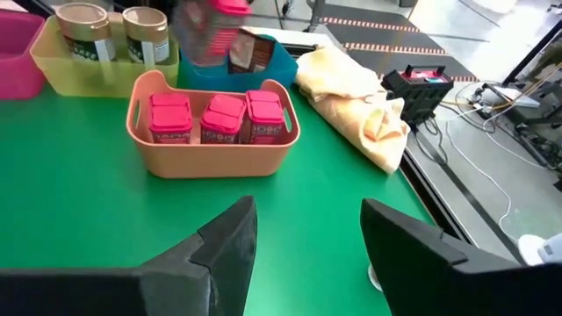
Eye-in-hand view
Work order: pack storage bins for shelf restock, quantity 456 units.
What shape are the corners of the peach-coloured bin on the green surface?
The corners of the peach-coloured bin are rounded.

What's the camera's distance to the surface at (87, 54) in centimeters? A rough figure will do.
39 centimeters

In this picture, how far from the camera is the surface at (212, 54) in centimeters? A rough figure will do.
32 centimeters

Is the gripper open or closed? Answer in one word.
Open

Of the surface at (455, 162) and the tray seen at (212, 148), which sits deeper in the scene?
the surface at (455, 162)

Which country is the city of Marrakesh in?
Morocco

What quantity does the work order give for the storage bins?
The work order gives a quantity of 456 units.

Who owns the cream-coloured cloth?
Can't tell from the photo

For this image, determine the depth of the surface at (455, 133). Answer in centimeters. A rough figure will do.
225 centimeters

